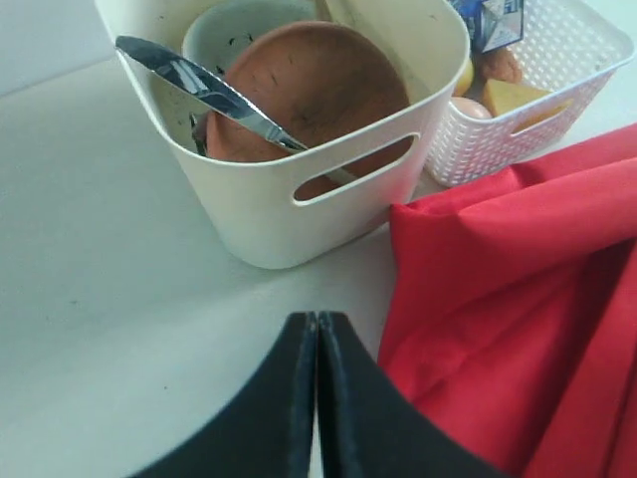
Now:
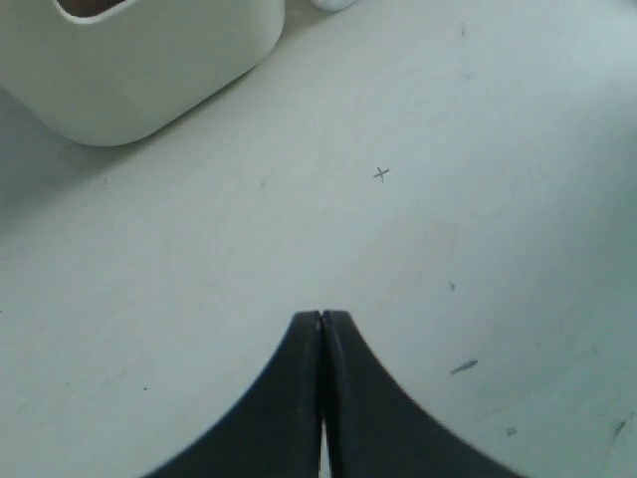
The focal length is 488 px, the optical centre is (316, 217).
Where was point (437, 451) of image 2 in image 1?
on the gripper
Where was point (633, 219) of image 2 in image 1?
out of view
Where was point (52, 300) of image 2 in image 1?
[212, 385]
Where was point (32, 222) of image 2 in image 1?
[203, 318]
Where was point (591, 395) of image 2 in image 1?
out of view
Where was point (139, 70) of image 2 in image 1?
[315, 228]
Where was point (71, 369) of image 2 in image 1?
hidden
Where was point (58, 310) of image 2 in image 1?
[215, 394]
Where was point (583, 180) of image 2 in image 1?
out of view
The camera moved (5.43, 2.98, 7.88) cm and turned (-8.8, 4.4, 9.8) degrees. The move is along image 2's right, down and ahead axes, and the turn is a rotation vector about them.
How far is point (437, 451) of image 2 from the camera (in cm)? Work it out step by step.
Match in image 1: it moves with the camera, so can't triangulate
Depth ≈ 6.4 cm
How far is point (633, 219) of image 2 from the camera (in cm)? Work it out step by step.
Match in image 1: out of view, so can't triangulate
Depth ≈ 25.3 cm
